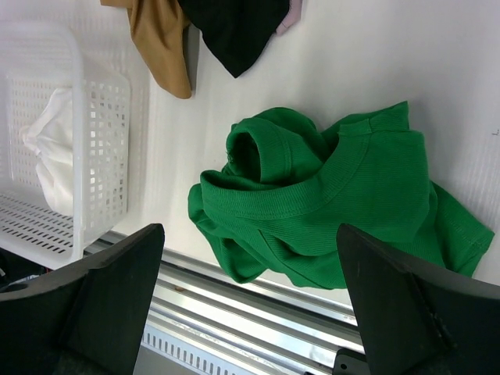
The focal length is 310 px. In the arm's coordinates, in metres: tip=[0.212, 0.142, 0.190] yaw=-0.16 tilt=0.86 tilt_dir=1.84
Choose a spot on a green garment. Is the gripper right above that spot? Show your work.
Green garment: at (327, 202)
Spot straight below the gripper: (300, 205)
Gap right in the picture ≈ 0.017 m
Gap up in the picture ≈ 0.002 m
Picture right, in the arm's axes = (cos(yaw), sin(yaw)) = (cos(-0.16), sin(-0.16)) = (0.987, -0.159)
Picture up, in the arm's axes = (-sin(yaw), cos(yaw)) = (0.159, 0.987)
Move = gap right * picture right + gap up * picture up = 0.017 * (0.987, -0.159) + 0.002 * (0.159, 0.987) = (0.017, -0.001) m
Target = tip + move = (0.212, 0.142) + (0.017, -0.001) = (0.229, 0.141) m
Distance to move = sqrt(0.017^2 + (-0.001)^2) = 0.017 m
Lined up (within 0.02 m)? 0.017 < 0.02, so yes
